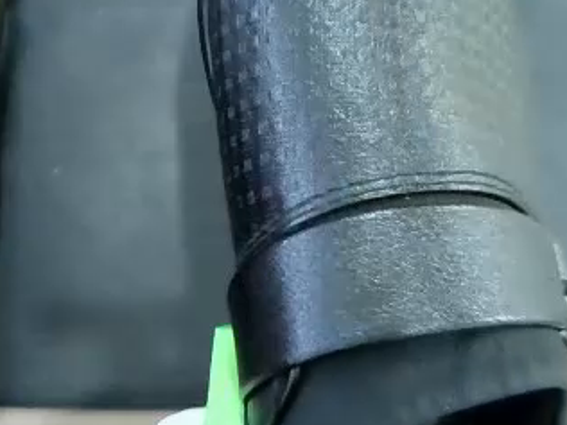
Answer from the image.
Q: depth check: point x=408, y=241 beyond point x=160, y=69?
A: No
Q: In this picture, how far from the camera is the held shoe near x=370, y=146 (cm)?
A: 10.3
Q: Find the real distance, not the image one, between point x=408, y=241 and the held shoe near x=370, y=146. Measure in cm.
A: 1.7
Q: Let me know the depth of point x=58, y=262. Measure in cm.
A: 26.3
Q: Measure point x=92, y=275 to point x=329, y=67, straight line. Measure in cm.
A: 18.7
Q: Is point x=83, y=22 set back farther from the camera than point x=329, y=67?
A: Yes
